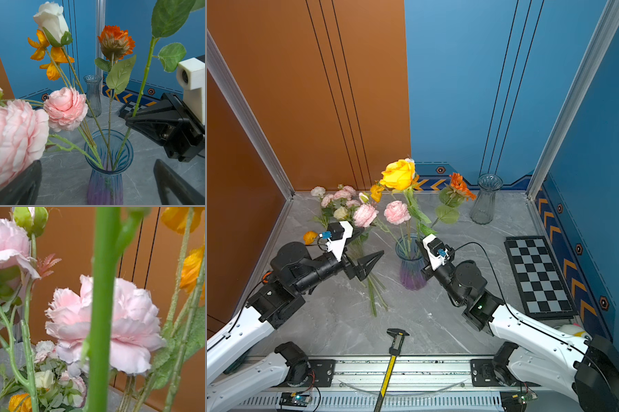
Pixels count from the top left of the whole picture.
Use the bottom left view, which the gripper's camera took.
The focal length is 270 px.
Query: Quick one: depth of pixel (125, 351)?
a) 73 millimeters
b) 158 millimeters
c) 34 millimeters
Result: b
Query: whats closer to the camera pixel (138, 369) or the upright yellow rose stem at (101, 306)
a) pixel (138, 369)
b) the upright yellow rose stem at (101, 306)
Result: b
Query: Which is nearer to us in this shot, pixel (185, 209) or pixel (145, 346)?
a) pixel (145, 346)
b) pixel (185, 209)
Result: a
